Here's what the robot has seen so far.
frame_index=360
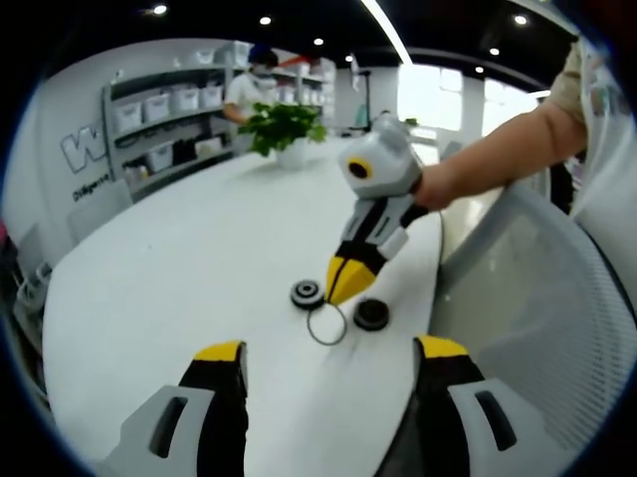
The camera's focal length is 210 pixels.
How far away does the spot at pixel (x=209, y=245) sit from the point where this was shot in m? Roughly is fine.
approximately 0.4 m
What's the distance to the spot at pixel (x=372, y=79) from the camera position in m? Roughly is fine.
approximately 3.8 m
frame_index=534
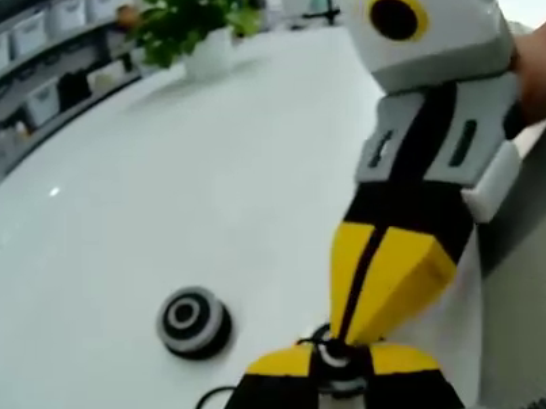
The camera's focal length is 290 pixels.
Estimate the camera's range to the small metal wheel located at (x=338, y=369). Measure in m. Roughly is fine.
approximately 0.1 m
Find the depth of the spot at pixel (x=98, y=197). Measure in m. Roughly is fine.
approximately 0.3 m
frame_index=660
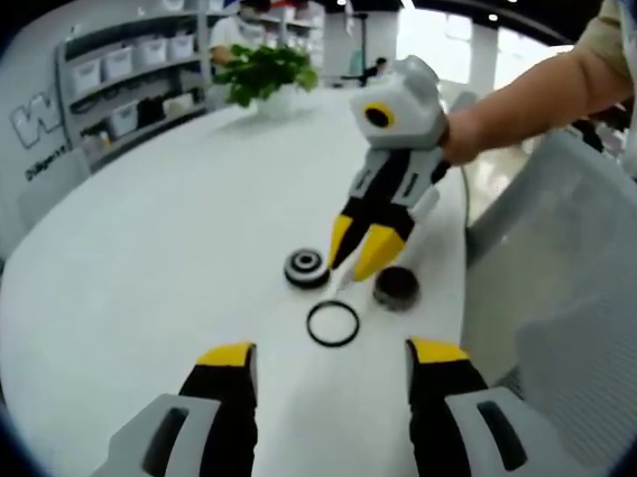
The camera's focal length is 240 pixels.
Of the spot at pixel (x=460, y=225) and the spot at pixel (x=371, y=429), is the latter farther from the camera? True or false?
false
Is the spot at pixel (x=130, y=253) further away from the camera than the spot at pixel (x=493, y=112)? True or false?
true
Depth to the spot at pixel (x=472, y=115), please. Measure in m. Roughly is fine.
approximately 0.2 m
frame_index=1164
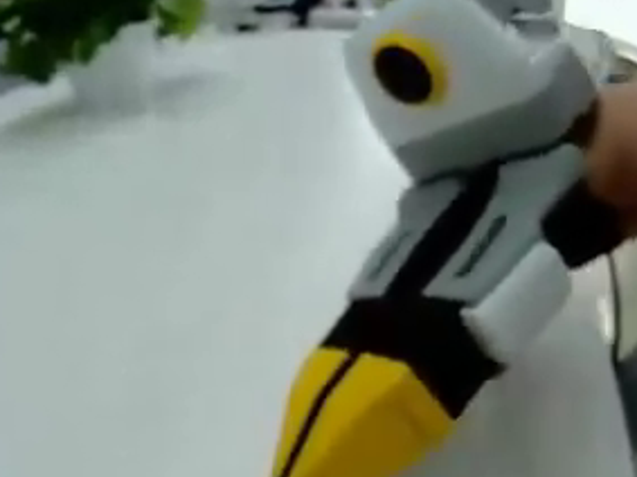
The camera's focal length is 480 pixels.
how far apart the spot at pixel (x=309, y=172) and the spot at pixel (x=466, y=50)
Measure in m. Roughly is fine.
approximately 0.3 m
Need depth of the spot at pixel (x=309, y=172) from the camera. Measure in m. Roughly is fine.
approximately 0.4 m
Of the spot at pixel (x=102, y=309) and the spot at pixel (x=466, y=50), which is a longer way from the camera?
the spot at pixel (x=102, y=309)
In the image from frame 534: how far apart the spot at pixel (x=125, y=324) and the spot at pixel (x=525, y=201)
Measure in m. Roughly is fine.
approximately 0.3 m
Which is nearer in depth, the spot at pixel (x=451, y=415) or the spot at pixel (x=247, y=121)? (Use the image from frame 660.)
the spot at pixel (x=451, y=415)
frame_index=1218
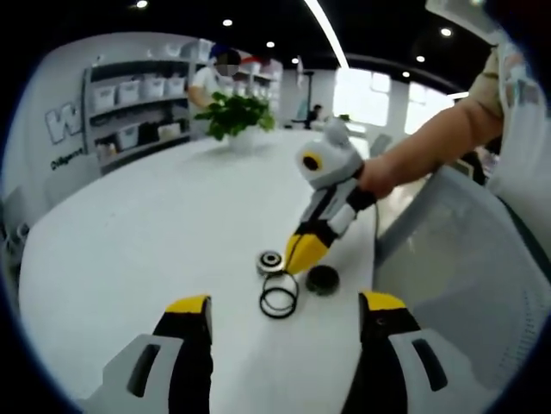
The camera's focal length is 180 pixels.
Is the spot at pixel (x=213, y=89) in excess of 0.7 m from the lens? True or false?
true
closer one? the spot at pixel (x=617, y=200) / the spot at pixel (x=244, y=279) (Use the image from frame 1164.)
the spot at pixel (x=617, y=200)
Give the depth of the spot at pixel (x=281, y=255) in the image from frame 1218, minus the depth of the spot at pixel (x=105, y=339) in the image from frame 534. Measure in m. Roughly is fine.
0.1 m
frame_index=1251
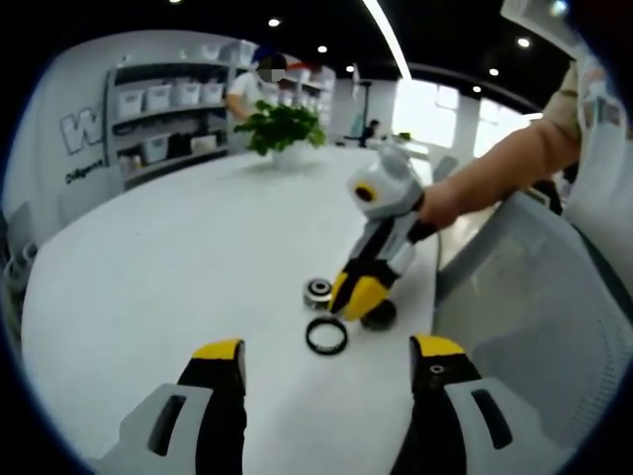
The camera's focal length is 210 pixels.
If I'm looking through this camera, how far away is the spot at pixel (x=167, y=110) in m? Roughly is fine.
approximately 1.2 m
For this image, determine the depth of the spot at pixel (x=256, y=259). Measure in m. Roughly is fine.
approximately 0.3 m
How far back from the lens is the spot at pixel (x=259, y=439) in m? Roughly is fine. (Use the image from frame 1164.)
approximately 0.2 m
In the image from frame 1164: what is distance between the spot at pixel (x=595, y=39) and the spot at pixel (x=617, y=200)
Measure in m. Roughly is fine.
approximately 5.2 m
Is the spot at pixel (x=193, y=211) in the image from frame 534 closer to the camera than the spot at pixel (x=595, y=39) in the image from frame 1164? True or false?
true
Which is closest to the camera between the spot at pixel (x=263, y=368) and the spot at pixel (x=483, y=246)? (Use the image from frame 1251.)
the spot at pixel (x=263, y=368)
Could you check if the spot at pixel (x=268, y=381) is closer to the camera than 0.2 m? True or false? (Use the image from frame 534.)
true
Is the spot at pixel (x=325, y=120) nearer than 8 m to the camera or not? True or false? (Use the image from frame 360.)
true
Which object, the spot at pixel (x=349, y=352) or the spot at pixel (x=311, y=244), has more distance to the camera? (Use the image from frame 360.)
the spot at pixel (x=311, y=244)
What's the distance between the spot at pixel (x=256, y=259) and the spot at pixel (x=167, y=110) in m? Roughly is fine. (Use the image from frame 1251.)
approximately 2.1 m
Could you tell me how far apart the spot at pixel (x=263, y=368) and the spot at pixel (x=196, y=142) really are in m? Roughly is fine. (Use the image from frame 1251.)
approximately 2.5 m
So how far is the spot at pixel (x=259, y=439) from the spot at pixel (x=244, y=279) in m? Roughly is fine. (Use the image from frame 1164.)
approximately 0.1 m
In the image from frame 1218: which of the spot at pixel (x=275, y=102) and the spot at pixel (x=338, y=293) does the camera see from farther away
the spot at pixel (x=275, y=102)
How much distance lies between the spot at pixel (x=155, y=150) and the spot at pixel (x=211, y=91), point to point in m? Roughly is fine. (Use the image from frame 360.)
approximately 0.9 m
